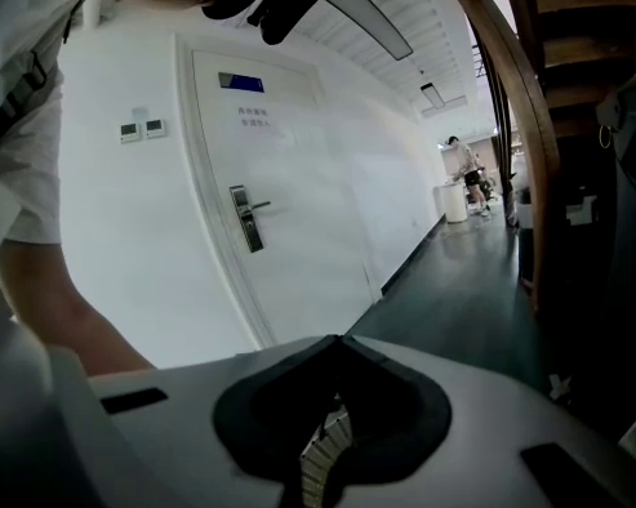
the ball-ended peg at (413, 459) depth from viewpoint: Not in frame
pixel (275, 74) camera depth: 1045 mm
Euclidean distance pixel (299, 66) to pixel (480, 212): 3932 mm
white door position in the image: (276, 217)
